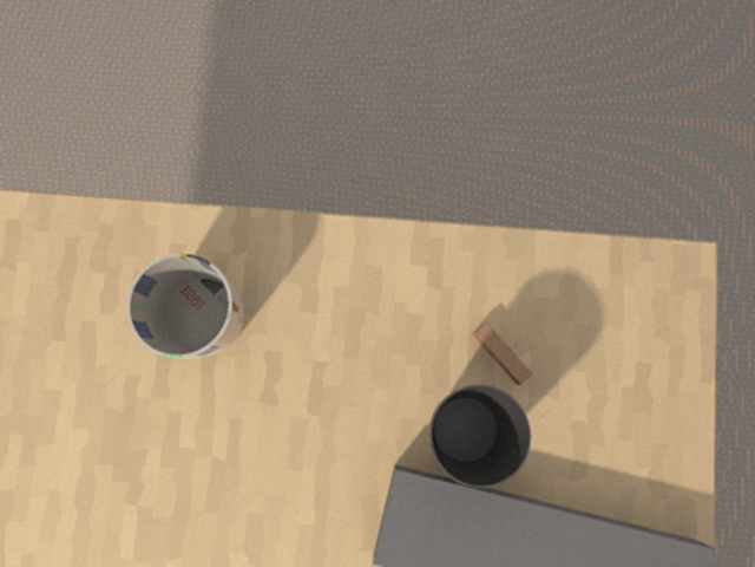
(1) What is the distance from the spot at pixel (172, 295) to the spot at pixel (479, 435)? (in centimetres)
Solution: 26.6 cm
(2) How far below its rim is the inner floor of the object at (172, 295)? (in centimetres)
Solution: 7.4 cm
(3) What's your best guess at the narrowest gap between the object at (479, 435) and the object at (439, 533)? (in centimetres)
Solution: 1.0 cm
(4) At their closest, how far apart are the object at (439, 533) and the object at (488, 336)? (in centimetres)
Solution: 8.2 cm
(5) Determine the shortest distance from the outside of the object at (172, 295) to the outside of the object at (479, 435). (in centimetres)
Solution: 15.5 cm
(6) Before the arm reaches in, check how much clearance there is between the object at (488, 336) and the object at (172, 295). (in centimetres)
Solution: 18.1 cm
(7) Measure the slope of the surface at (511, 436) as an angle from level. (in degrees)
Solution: 84°
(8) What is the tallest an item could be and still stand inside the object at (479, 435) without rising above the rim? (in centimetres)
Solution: 8.5 cm
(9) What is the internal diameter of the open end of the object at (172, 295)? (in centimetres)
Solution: 6.9 cm
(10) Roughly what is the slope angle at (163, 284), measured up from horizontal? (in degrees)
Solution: 86°
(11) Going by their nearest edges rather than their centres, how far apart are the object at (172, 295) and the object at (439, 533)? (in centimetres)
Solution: 15.6 cm
